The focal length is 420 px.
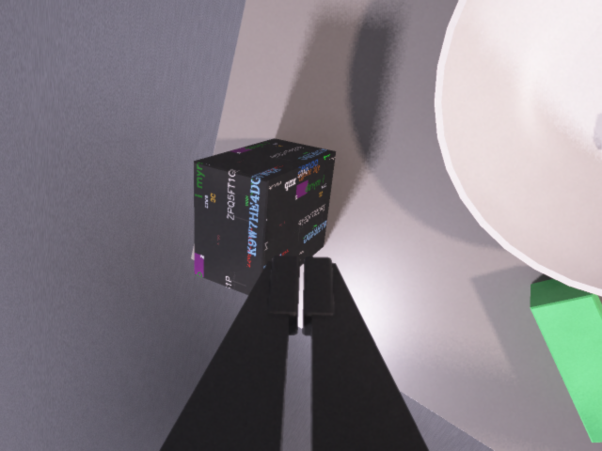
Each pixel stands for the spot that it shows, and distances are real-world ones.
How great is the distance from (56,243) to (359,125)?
1710mm

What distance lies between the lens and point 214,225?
23.4 cm

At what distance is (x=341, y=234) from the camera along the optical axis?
29.7cm

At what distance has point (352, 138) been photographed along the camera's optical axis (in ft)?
0.891

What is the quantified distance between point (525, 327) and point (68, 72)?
57.86 inches

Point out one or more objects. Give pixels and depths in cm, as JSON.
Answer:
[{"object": "block", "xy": [574, 344], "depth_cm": 21.9}, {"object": "box", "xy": [259, 209], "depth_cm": 21.6}]

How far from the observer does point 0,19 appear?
54.71 inches

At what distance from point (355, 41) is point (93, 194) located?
1412mm

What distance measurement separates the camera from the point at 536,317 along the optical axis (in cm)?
22.4

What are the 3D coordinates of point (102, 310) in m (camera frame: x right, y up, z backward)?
(-0.771, -0.331, -1.654)

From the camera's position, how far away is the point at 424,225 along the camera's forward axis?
0.267 meters

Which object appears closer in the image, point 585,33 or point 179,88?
point 585,33

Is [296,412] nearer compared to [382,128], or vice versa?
[382,128]

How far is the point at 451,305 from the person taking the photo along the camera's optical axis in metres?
0.276

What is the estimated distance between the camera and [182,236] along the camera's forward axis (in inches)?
51.86

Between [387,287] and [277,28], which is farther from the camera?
[387,287]

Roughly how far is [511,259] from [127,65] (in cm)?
122.6

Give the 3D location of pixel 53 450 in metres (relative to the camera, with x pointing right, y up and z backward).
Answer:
(-1.353, -1.230, -2.319)
